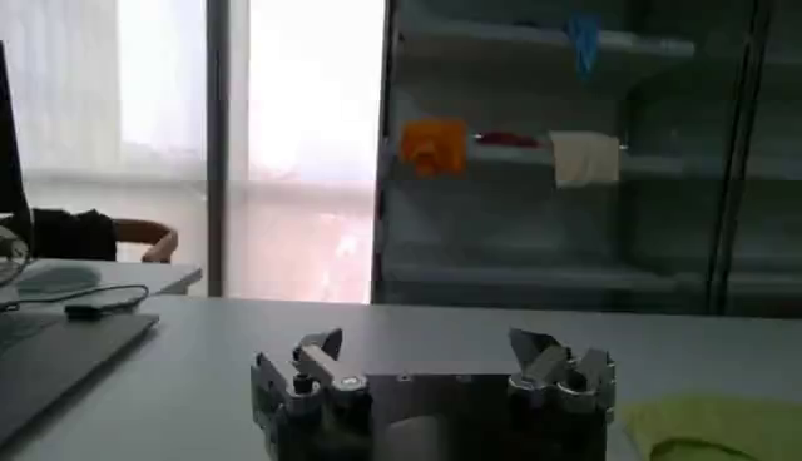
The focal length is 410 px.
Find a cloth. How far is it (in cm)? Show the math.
Position in the image: (585, 149)
Opposite edges: (555, 160), (618, 155)
Size in the image = √((618 - 555)² + (160 - 155)²) = 63 px
True size ≈ 19.3 cm
Depth = focal length · true size / size in the image = 410 · 19.3 / 63 = 125.6 cm
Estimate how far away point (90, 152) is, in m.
1.729
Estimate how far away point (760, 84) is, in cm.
111.8
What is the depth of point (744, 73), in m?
1.106
